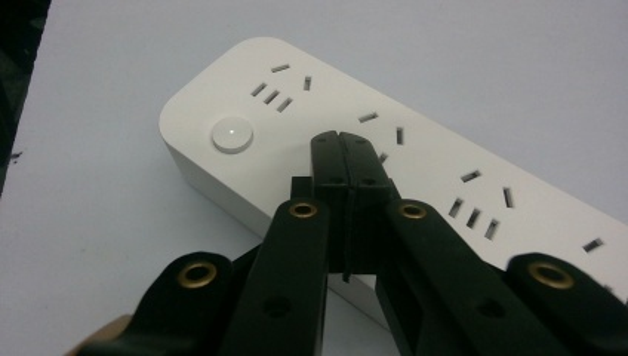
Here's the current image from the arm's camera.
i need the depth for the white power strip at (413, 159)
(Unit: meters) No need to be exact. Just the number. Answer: 0.11
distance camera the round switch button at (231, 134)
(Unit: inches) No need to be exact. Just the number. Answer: 4
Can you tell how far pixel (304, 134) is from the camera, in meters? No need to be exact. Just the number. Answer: 0.11
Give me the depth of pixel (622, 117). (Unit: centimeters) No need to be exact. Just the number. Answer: 16
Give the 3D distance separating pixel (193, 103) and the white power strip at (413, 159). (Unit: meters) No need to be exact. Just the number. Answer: 0.08
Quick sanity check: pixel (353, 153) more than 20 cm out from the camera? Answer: Nope.
